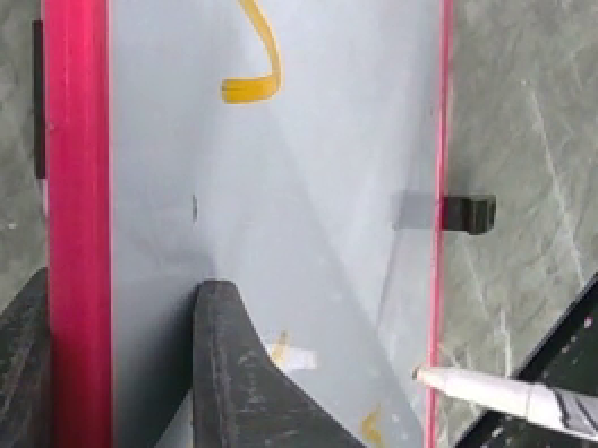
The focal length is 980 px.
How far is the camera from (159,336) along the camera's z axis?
0.13 metres

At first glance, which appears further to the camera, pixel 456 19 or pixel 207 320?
pixel 456 19

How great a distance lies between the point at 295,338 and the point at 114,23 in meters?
0.10

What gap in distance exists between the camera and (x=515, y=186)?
420 millimetres

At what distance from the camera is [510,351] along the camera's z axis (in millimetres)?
432

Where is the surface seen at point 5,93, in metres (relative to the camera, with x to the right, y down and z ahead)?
(-0.098, -0.043, 0.314)

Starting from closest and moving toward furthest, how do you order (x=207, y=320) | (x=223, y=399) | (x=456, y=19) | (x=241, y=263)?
1. (x=223, y=399)
2. (x=207, y=320)
3. (x=241, y=263)
4. (x=456, y=19)

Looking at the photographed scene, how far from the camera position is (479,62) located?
1.317ft

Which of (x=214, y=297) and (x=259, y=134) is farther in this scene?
(x=259, y=134)

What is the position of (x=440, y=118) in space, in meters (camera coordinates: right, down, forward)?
(0.051, -0.039, 0.369)

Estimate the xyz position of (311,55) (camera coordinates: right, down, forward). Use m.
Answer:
(0.002, -0.034, 0.197)

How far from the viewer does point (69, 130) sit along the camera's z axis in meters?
0.11

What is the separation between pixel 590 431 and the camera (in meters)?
0.25

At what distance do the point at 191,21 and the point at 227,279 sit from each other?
43mm

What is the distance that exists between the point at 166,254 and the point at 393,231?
6.62 inches

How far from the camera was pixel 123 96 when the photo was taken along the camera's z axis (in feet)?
0.38

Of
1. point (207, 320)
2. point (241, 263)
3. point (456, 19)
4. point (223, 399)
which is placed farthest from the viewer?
point (456, 19)

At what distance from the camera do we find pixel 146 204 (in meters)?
0.12

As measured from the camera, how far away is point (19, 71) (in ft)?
1.03

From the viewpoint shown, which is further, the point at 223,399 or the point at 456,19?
the point at 456,19

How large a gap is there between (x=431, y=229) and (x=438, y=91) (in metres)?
0.05

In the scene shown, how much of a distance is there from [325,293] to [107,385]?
10.8 centimetres

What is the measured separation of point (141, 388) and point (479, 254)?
0.31 metres
